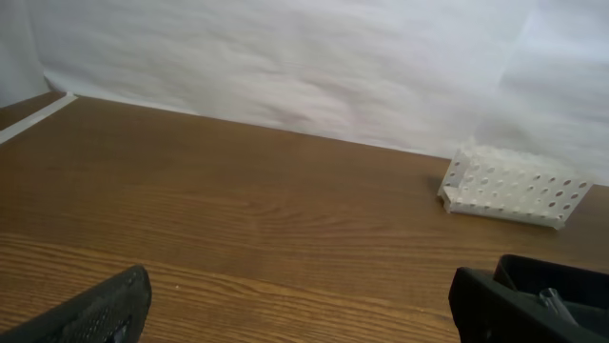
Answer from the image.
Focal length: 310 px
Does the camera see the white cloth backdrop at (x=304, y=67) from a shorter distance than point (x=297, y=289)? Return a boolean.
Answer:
false
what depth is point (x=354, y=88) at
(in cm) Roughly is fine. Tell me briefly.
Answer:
In camera coordinates, point (x=354, y=88) has a depth of 59 centimeters.
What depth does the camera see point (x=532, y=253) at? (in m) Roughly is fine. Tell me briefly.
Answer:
Point (x=532, y=253) sits 0.41 meters from the camera.
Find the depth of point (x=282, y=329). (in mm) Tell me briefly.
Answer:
Point (x=282, y=329) has a depth from the camera of 268 millimeters.
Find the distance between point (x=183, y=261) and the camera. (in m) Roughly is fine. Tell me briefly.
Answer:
In camera coordinates, point (x=183, y=261) has a depth of 0.32 meters.
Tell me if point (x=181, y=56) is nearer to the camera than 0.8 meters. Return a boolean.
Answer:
true
